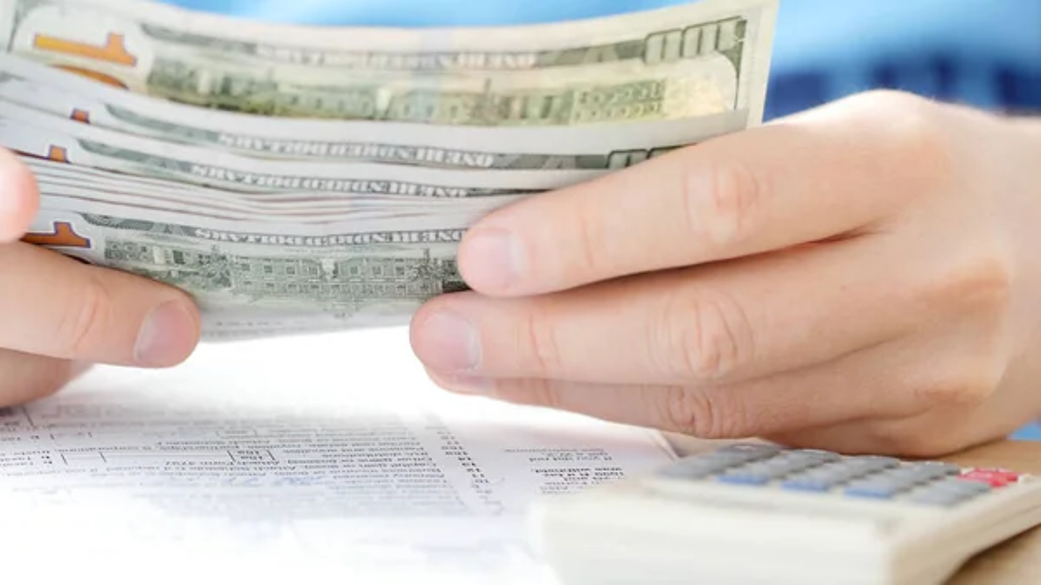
| distance camera to the calculator keypad at pixel (842, 474) | 405 millimetres. |
| the point at (953, 139) depth (from camera) | 480 millimetres. |
| estimated depth of the point at (84, 136) | 445 millimetres. |
| Distance (the point at (726, 249), the calculator keypad at pixel (842, 474)) | 63 millimetres. |
